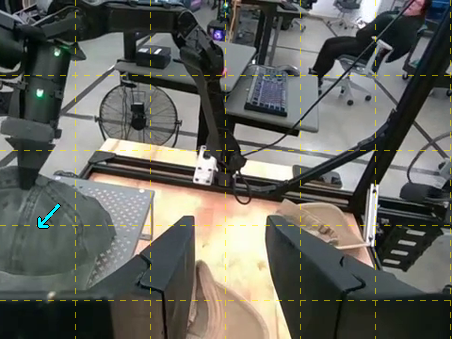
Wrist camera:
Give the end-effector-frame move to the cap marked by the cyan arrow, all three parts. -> left: 219 millimetres / down: 142 millimetres / forward: 244 millimetres
